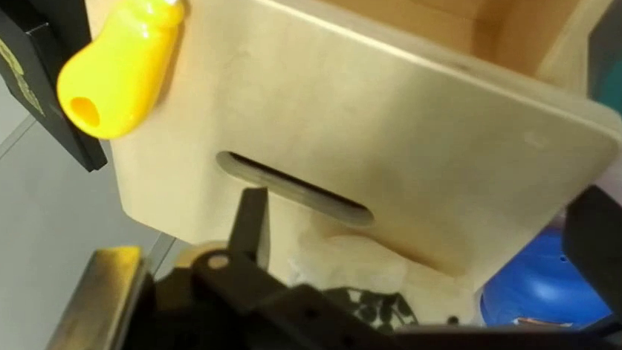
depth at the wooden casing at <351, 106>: 14.9 centimeters.
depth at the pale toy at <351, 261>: 17.7 centimeters.
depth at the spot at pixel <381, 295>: 17.6 centimeters.
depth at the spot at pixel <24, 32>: 44.4 centimeters.
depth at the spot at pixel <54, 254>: 121.9 centimeters.
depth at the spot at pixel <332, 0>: 22.3 centimeters.
